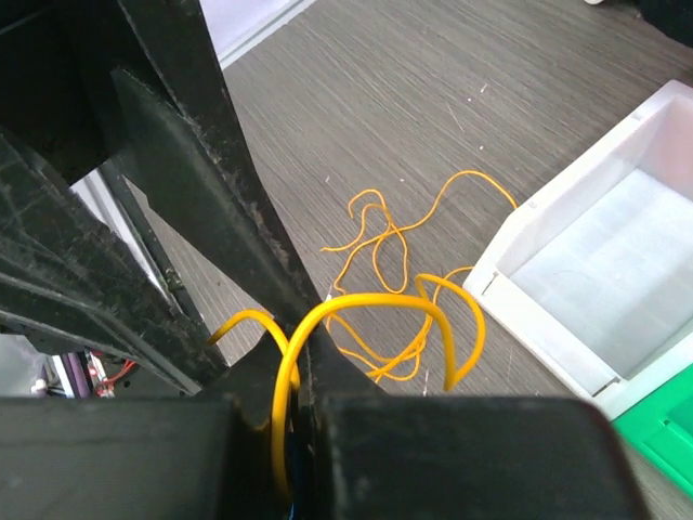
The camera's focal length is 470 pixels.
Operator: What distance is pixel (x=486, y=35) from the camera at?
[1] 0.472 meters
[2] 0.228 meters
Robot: [1]
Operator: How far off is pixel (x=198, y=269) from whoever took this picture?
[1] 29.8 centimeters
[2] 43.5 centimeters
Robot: [2]
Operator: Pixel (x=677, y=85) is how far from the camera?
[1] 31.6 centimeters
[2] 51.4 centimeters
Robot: [1]
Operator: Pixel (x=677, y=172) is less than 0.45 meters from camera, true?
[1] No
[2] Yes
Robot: [2]
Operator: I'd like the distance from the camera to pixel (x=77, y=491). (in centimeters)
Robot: 2.9 centimeters
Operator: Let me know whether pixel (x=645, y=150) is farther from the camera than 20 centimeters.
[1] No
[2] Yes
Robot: [2]
